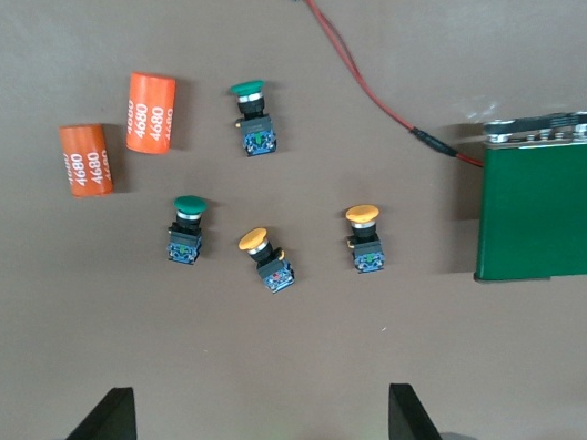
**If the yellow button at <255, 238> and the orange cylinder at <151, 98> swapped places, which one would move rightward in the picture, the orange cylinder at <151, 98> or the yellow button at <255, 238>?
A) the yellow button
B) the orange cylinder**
B

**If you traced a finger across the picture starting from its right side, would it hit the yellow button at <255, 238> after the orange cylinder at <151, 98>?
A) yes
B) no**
B

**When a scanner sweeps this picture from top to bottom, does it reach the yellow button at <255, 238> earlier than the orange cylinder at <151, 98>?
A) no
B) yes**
A

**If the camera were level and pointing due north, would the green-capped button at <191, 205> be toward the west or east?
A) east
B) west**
B

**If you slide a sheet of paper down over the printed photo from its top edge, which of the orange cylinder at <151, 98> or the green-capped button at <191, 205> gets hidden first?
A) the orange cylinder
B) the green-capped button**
A

